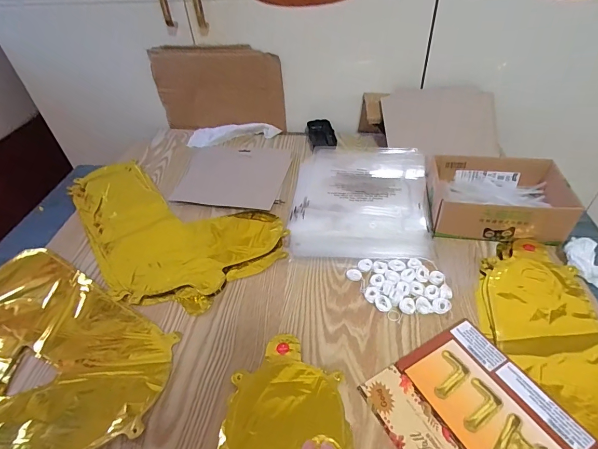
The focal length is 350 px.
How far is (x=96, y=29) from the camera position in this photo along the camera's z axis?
120.8cm

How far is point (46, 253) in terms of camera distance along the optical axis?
21.82 inches

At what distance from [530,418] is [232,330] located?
1.090 feet

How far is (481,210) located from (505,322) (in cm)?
15.3

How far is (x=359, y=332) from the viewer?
430 mm

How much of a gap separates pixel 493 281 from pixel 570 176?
0.59m

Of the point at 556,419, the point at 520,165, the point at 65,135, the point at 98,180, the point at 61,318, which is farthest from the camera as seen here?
the point at 65,135

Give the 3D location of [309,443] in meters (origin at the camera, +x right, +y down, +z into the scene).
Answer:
(0.010, 0.209, 0.334)

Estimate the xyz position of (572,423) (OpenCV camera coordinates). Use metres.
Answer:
(0.265, 0.193, 0.338)

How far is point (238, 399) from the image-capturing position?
376 mm

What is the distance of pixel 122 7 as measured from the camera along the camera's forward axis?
1249mm

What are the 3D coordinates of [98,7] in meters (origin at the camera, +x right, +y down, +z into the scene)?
(-0.683, -0.741, 1.191)

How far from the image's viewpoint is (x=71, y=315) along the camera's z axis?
1.528ft

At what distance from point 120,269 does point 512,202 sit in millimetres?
614

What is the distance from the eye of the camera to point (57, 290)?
0.50 meters

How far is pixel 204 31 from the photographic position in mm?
701

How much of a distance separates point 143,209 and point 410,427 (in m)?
0.53

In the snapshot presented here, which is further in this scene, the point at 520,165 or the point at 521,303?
the point at 520,165

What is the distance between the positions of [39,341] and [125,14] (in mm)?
1274

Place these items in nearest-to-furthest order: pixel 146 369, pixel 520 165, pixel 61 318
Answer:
pixel 146 369 → pixel 61 318 → pixel 520 165

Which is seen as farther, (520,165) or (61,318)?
(520,165)

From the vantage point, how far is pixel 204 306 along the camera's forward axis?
1.537 ft
